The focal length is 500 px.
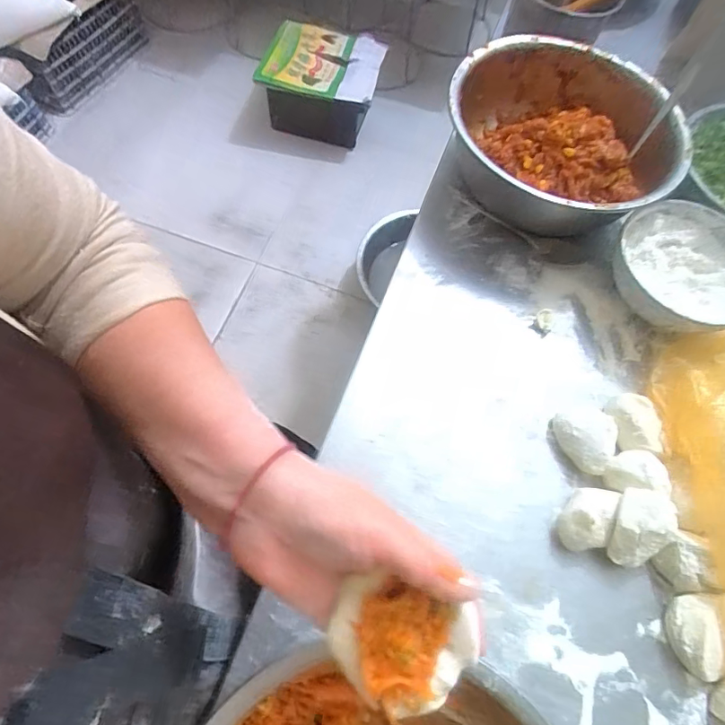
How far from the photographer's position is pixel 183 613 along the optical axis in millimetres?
309

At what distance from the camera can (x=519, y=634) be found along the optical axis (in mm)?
384

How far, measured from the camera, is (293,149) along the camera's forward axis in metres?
1.589

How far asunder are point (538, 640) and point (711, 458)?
0.654 feet

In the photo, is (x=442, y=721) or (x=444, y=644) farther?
(x=442, y=721)

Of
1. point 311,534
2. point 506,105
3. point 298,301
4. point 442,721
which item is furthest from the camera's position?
point 298,301

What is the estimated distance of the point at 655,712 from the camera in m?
0.372

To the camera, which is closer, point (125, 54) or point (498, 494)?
point (498, 494)

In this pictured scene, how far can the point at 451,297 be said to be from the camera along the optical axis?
512 mm

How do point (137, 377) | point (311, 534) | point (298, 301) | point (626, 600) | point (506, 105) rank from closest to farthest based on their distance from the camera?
point (311, 534) → point (137, 377) → point (626, 600) → point (506, 105) → point (298, 301)

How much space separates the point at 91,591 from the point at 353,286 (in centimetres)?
117.7

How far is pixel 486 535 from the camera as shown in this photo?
1.357 feet

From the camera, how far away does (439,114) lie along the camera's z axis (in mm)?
1599

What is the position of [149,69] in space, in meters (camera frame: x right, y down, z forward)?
(-0.714, -0.982, 1.682)

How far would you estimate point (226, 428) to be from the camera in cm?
25.9

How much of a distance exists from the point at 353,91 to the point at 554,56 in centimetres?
102.2

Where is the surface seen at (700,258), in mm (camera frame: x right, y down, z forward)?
(348, -107, 516)

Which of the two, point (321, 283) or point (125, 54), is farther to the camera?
point (125, 54)

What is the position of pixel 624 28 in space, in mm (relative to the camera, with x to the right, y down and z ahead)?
(395, -504, 756)

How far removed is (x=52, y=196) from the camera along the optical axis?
254 mm

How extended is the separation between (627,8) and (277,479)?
0.848 meters

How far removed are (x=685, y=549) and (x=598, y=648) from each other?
0.103 meters

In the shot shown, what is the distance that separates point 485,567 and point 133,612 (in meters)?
0.263
